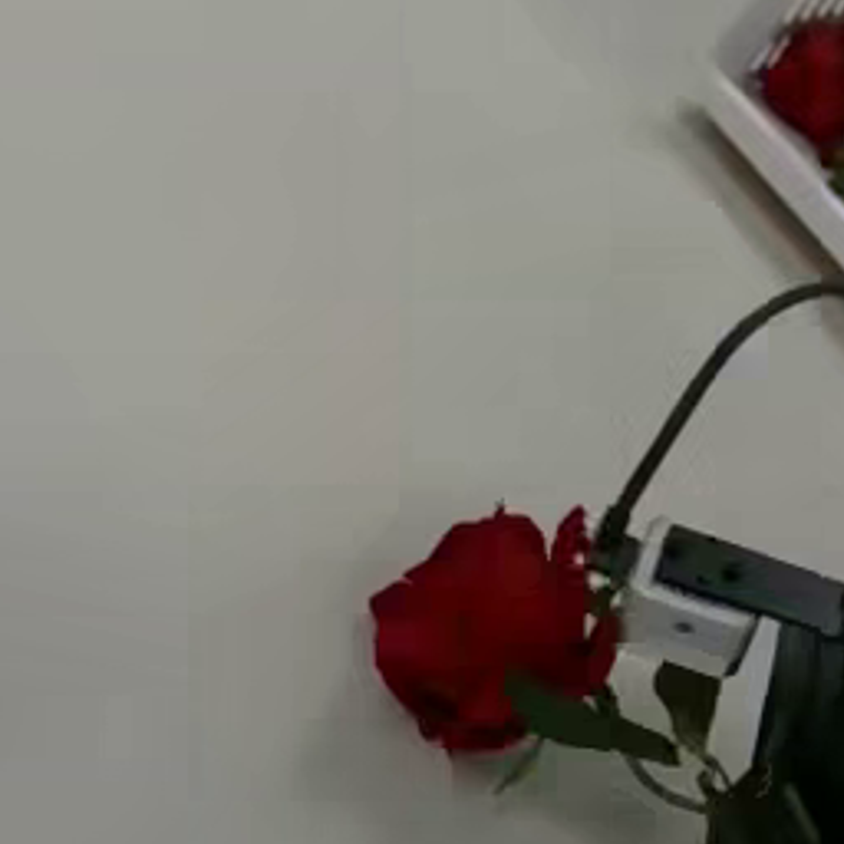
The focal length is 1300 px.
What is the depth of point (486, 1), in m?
0.74
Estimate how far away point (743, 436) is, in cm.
64.4
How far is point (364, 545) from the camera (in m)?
0.48
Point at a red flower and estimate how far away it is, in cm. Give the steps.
Location: (450, 641)
Opposite edges: (377, 666), (591, 601)
Apparent size = sqrt((591 - 377)^2 + (666 - 601)^2) = 224 px
Physical size ≈ 7.6 cm
Distance from the camera = focal length * physical size / apparent size = 1300 * 7.6 / 224 = 44.1 cm
